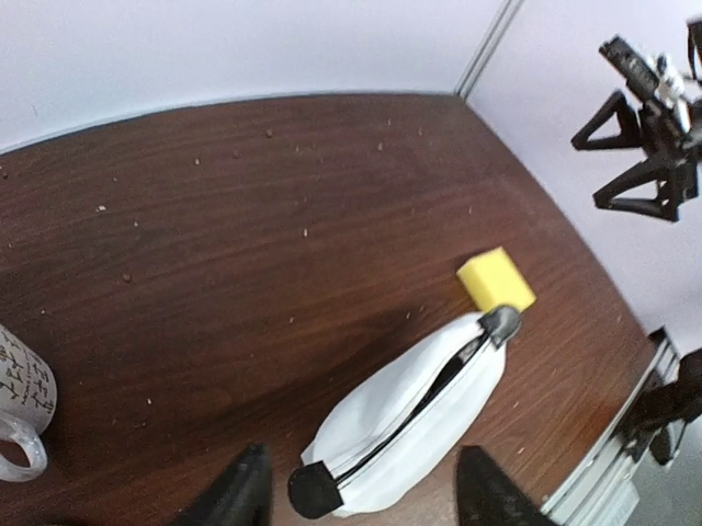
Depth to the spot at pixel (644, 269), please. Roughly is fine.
approximately 0.57 m

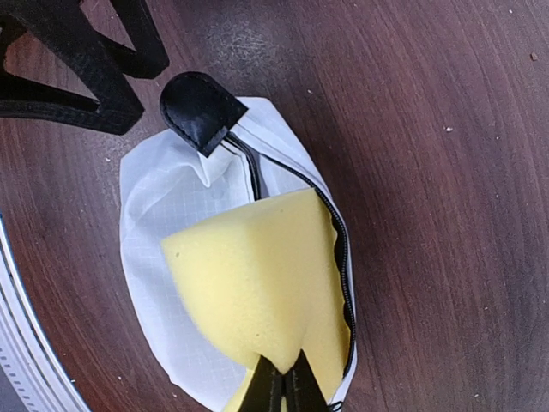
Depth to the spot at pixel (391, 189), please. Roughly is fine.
approximately 0.20 m

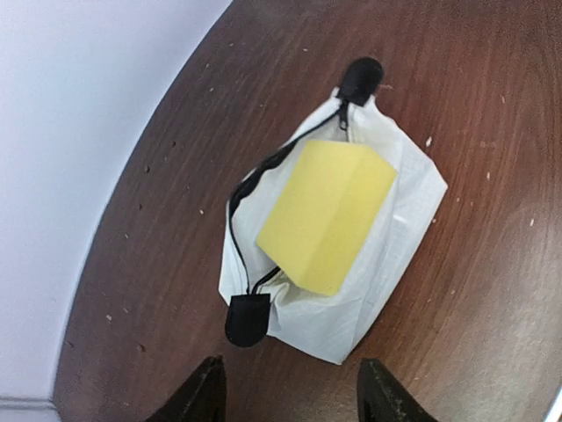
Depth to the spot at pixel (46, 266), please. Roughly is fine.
approximately 0.46 m

